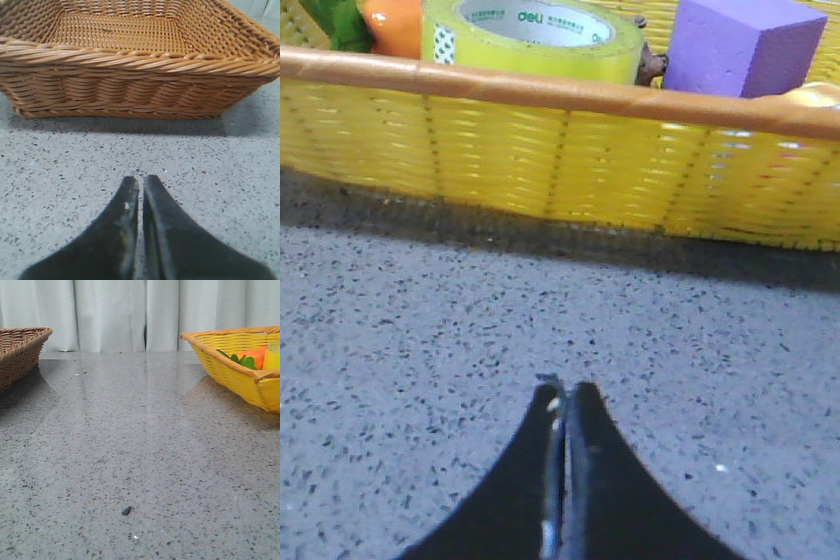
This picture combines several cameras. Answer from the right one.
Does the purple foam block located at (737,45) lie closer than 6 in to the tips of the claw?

No.

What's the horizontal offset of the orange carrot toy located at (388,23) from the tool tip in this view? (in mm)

92 to the left

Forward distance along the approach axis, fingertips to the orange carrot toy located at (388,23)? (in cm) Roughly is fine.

24

